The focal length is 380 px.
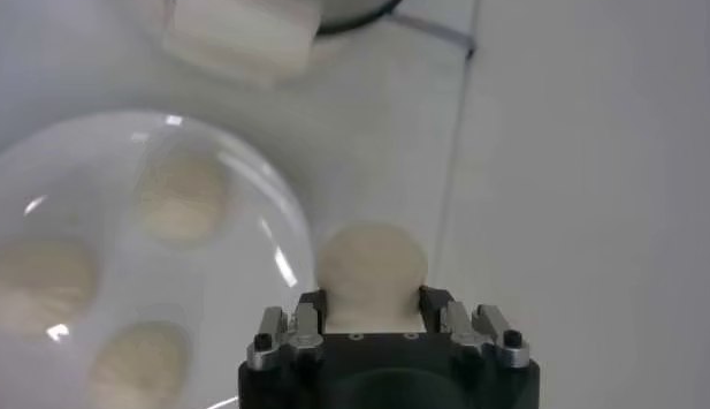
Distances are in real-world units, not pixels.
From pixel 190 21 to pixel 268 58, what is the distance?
0.154 ft

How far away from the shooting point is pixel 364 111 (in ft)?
1.596

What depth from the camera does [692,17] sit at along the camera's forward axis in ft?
2.611

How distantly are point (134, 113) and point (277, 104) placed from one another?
0.483 ft

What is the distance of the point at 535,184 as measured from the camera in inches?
23.81

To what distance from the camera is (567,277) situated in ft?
2.112

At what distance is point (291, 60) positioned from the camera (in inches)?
9.64

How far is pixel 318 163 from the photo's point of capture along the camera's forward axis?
459 mm

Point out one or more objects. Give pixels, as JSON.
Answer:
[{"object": "baozi", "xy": [369, 272]}]

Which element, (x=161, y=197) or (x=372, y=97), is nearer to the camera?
(x=161, y=197)

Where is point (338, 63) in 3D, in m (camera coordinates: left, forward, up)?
(0.020, 0.470, 0.172)

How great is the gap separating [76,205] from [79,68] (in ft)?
0.415

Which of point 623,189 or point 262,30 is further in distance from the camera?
point 623,189

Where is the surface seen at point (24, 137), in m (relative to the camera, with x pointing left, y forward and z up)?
(0.289, 0.335, 0.058)

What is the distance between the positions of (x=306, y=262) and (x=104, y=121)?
237 mm

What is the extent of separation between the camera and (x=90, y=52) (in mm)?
357

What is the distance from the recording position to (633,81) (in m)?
0.714

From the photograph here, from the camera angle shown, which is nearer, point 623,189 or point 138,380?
point 138,380
